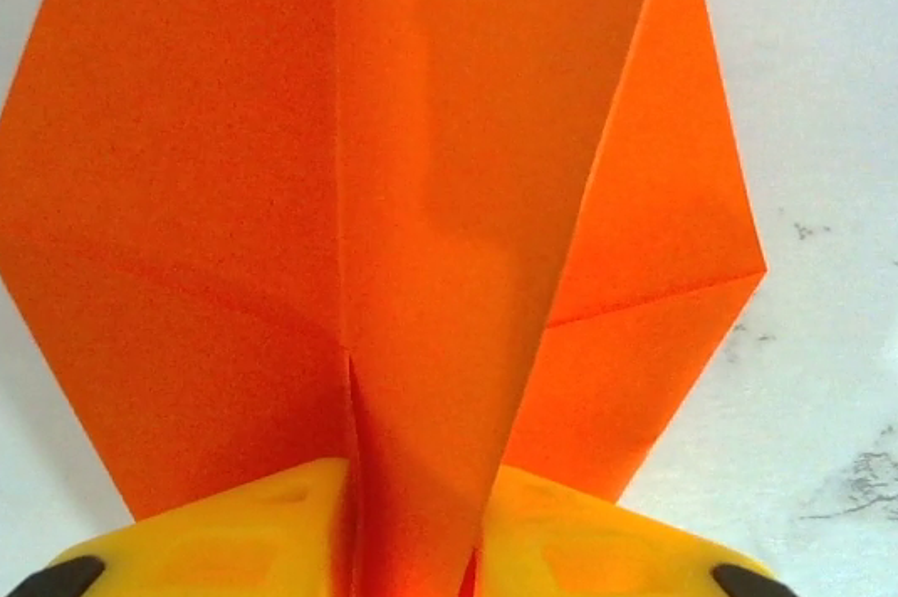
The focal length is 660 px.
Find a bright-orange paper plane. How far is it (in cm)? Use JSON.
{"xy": [361, 175], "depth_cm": 8.7}
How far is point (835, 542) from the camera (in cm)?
12.1
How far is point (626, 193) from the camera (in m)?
0.101
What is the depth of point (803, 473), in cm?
11.8
